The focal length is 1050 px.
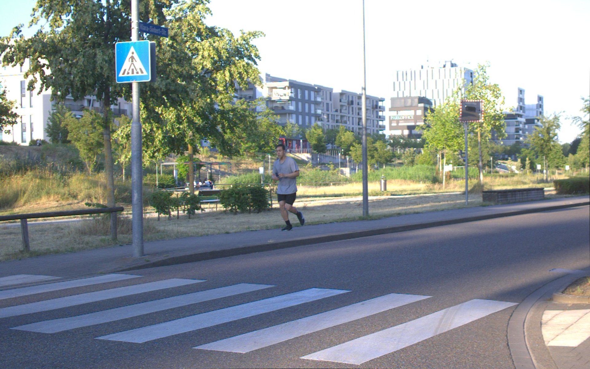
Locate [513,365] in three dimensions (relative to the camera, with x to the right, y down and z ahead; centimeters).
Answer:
(172, 143, 818)

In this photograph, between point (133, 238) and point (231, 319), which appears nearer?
point (231, 319)

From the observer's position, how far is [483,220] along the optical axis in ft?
88.6

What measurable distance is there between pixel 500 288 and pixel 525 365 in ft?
15.9

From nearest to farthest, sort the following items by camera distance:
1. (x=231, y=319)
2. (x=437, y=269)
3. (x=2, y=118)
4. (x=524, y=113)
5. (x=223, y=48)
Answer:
(x=231, y=319), (x=437, y=269), (x=223, y=48), (x=2, y=118), (x=524, y=113)

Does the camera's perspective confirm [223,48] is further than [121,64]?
Yes

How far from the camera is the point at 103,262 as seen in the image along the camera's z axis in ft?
50.4

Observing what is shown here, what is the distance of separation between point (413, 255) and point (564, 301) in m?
6.05

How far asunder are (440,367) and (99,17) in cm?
1243

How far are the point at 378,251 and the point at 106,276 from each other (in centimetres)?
546

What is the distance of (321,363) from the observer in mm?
8096

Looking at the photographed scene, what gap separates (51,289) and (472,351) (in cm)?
583

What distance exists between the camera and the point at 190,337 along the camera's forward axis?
9.33 meters

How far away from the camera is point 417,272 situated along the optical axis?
47.9 feet

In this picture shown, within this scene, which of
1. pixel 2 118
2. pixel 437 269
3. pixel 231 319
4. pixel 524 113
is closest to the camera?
pixel 231 319

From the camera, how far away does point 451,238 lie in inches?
822

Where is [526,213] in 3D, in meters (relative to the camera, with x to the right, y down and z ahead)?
(6.73, 0.95, 30.35)

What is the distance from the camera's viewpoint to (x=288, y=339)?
9114 mm

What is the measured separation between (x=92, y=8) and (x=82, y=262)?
6044 millimetres

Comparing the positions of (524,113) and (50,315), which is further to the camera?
(524,113)

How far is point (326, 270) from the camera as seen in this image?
14.9 m

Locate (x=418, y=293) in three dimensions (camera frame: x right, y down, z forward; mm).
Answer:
(1472, 1312, 12377)

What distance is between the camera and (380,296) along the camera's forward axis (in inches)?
476
